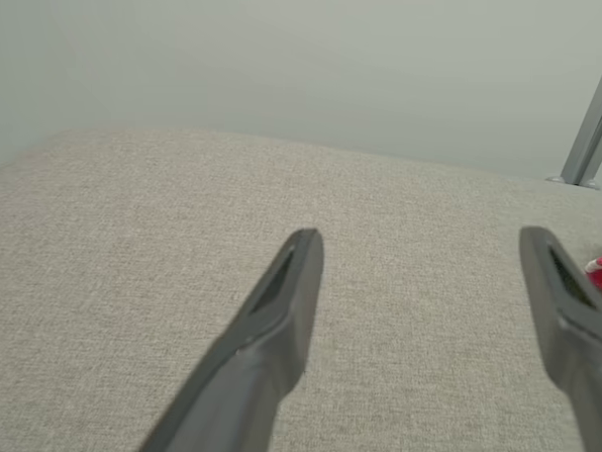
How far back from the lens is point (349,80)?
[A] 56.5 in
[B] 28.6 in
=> B
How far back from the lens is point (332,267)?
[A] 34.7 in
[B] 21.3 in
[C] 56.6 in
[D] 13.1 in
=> D
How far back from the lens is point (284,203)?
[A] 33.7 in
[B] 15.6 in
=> B
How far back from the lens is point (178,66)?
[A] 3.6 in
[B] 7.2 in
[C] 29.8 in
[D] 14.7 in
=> C
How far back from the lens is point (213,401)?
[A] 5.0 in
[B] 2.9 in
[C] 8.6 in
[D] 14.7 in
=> B
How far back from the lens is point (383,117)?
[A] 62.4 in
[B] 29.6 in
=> B
